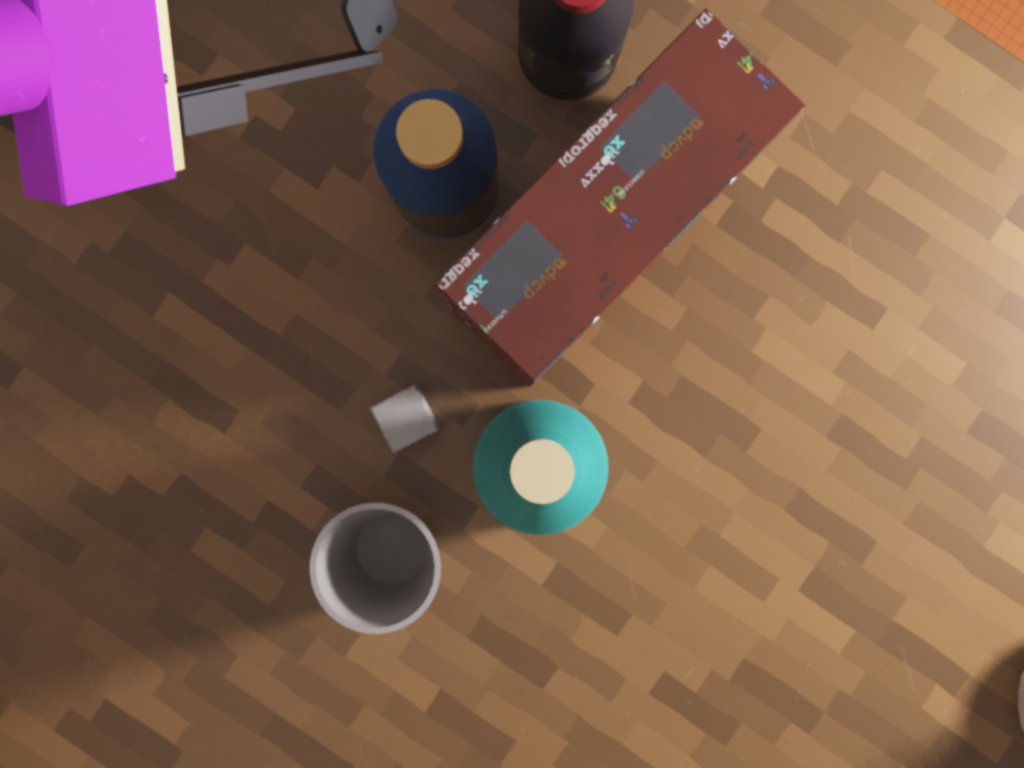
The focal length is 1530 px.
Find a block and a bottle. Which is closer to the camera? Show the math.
Block: at (404, 418), depth ≈ 84.7 cm
Bottle: at (438, 162), depth ≈ 70.3 cm
Comparison: 70.3 < 84.7
Closer: bottle
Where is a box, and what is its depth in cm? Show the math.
Location: (618, 197)
Edges: (480, 337), (755, 57)
Size in pixels = √((755 − 480)² + (337 − 57)²) = 392 px
True size ≈ 16.9 cm
Depth = focal length × true size ÷ size in pixels = 1530 × 16.9 ÷ 392 = 66.0 cm
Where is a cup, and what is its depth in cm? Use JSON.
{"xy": [375, 568], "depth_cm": 87.1}
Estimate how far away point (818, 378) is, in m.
0.876
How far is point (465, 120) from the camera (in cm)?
73.3
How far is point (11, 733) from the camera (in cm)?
87.4
